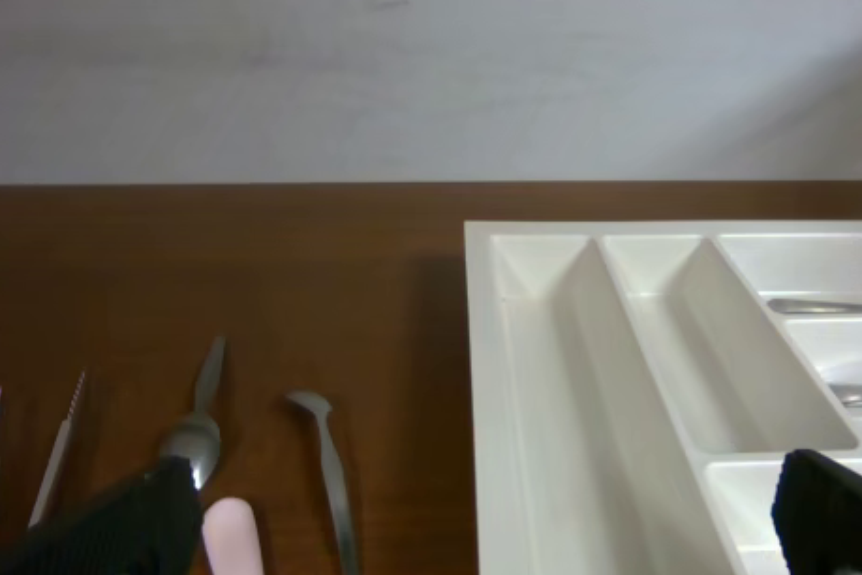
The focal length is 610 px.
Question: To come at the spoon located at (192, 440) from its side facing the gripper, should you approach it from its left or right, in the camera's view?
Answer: right

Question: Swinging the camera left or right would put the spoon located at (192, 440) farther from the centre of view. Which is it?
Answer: right

